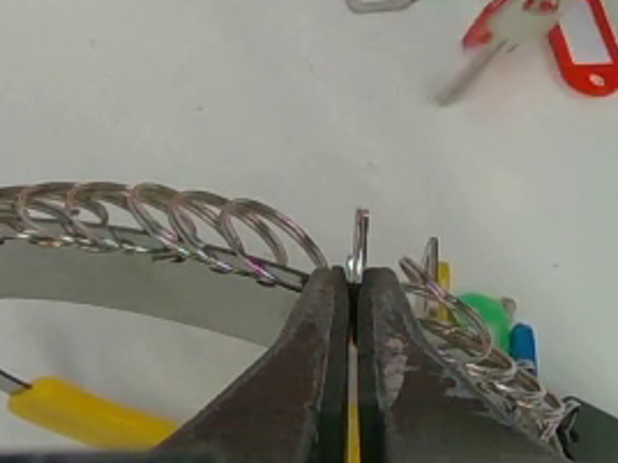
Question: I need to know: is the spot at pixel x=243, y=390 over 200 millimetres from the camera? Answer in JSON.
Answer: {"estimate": false}

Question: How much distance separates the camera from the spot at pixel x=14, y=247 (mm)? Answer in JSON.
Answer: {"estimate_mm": 155}

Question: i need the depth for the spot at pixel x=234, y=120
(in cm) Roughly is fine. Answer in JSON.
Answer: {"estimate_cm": 28}

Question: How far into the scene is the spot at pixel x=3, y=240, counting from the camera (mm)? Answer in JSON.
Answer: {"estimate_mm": 155}

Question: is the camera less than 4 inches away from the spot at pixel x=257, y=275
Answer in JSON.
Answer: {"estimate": false}

